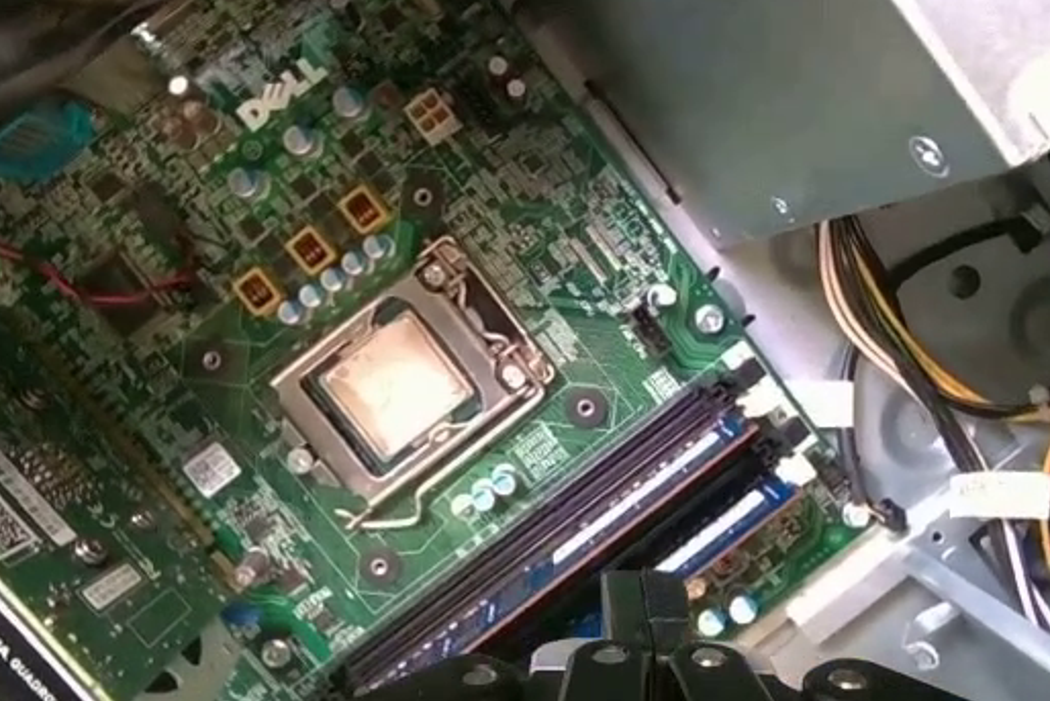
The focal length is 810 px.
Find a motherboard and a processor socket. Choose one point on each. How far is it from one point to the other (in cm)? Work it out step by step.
Motherboard: at (344, 344), depth ≈ 22.3 cm
Processor socket: at (432, 366), depth ≈ 22.3 cm
Gap across the image ≈ 2.5 cm
Depth gap = 22.3 - 22.3 = 0.0 cm
Straight-line distance = sqrt(gap across the image^2 + depth gap^2) = sqrt(2.5^2 + 0.0^2) = 2.5 cm
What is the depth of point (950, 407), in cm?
23.7
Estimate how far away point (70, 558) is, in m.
0.175
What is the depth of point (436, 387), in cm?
22.4
